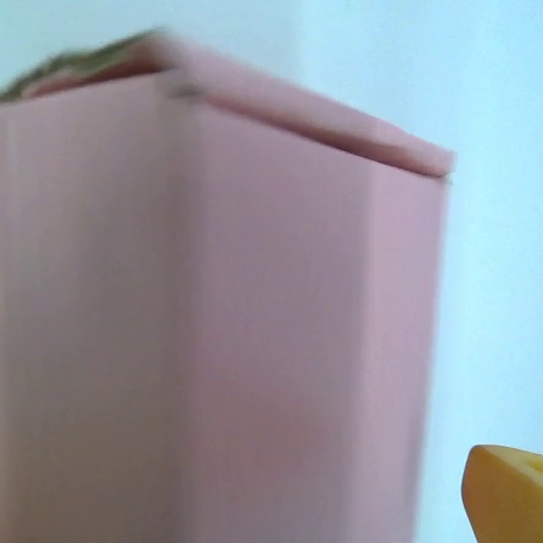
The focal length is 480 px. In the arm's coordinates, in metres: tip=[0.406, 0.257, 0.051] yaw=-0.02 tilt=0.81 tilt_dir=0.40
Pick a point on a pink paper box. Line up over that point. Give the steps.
Pink paper box: at (107, 242)
Where the gripper would land: (151, 427)
Gap right in the image ~ -0.029 m
Gap up in the image ~ 0.046 m
Image right, in the arm's axes = (cos(yaw), sin(yaw)) = (cos(-0.02), sin(-0.02)) = (1.000, -0.020)
Image up, in the arm's axes = (-sin(yaw), cos(yaw)) = (0.020, 1.000)
Move = gap right * image right + gap up * image up = -0.029 * (1.000, -0.020) + 0.046 * (0.020, 1.000) = (-0.028, 0.047) m
Goal = tip + move = (0.406, 0.257) + (-0.028, 0.047) = (0.378, 0.304) m
Length of the move = sqrt((-0.028)**2 + 0.047**2) = 0.055 m
Lined up before moving (within 0.02 m)? 0.055 >= 0.02, so no
